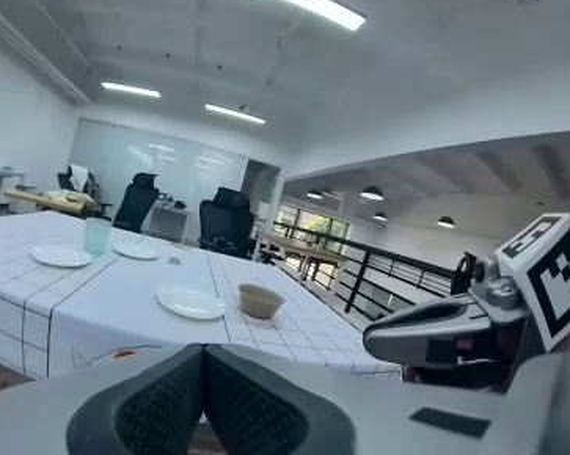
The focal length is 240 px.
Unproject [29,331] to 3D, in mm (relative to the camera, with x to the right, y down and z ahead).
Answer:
(-396, 180, 215)

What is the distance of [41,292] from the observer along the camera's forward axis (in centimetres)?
25.4

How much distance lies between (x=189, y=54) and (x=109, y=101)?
8.190 feet

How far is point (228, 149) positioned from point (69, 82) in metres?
3.873

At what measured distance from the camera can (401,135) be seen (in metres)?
2.971

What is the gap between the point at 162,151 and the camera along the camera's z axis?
16.149 feet

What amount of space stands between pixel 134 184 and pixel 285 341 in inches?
95.70

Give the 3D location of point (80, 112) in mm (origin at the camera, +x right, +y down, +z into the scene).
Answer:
(-4790, -3018, 4034)

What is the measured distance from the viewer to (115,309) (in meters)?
0.325

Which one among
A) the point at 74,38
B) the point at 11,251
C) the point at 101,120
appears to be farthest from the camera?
the point at 101,120

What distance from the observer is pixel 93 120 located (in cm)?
418.0

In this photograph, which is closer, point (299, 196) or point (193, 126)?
point (193, 126)

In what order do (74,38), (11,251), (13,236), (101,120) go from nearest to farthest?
(11,251), (13,236), (74,38), (101,120)

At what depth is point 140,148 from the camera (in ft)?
15.474

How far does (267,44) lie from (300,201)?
3871 mm

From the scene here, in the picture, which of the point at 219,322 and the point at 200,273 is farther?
the point at 200,273

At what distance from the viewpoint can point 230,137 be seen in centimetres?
546.2

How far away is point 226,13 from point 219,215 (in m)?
3.295

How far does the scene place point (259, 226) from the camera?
6.271 m

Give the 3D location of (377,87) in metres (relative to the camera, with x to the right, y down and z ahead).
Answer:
(1.506, -2.070, 3.426)

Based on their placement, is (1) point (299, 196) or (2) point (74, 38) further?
(1) point (299, 196)

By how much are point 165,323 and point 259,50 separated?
4.693m

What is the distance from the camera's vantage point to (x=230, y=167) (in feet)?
18.273
